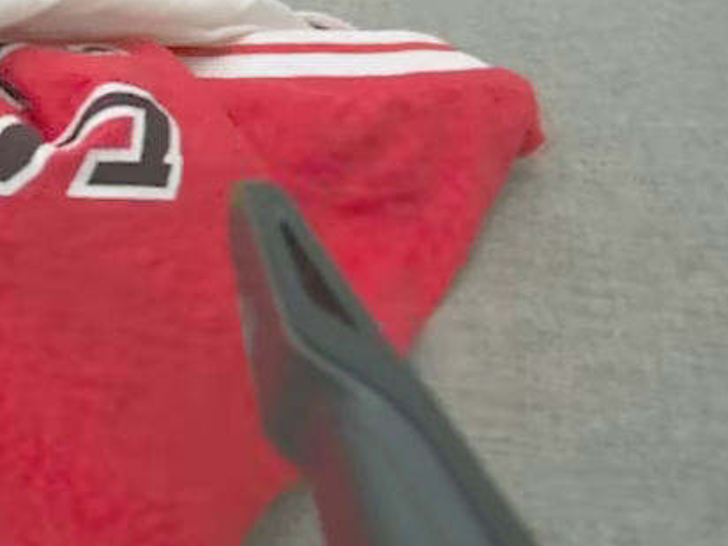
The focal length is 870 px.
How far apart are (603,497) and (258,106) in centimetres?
9.9

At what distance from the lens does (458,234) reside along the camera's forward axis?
22.3 cm

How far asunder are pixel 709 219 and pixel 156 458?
0.486 ft

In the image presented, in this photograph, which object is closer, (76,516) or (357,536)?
(357,536)

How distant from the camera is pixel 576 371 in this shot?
0.206 m

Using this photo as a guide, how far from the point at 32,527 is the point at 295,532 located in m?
0.060

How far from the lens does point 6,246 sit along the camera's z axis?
0.444ft

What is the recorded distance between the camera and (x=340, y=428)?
0.082 m

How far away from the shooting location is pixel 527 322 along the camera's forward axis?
216 millimetres

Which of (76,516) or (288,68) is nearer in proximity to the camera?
(76,516)

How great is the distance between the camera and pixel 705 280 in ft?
0.733

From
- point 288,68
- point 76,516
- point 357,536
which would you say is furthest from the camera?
point 288,68

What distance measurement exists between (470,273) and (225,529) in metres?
0.096

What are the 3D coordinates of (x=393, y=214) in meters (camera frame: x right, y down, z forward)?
(0.006, -0.014, 0.214)

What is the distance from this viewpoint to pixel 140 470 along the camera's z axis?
14.7 cm

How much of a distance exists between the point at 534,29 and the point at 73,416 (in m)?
0.222

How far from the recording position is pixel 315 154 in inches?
7.84

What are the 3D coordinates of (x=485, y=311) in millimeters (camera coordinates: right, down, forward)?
(25, 8, 219)

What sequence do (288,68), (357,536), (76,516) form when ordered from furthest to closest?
(288,68) → (76,516) → (357,536)

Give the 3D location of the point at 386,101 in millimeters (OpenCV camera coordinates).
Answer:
(5, -38, 205)

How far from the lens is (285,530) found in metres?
0.180

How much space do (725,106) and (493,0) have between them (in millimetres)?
91
